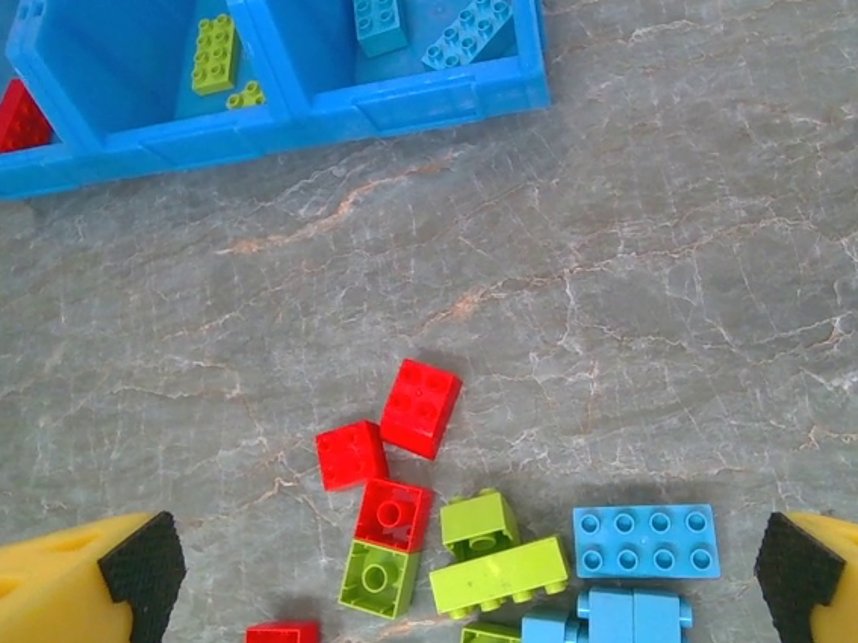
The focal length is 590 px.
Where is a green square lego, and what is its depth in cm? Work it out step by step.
Location: (380, 575)
Edges: (345, 573), (413, 587)
Size in pixels = √((413 - 345)² + (587 - 573)²) = 69 px
True size ≈ 3.6 cm
Depth = focal length × true size / size in pixels = 590 × 3.6 / 69 = 30.8 cm
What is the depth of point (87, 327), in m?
0.422
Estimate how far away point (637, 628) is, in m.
0.253
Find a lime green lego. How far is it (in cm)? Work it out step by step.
Location: (481, 583)
Edges: (435, 598), (565, 561)
Size in pixels = √((565 - 435)² + (598 - 561)²) = 135 px
True size ≈ 6.4 cm
Depth = focal length × true size / size in pixels = 590 × 6.4 / 135 = 28.0 cm
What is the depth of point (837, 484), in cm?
27.7
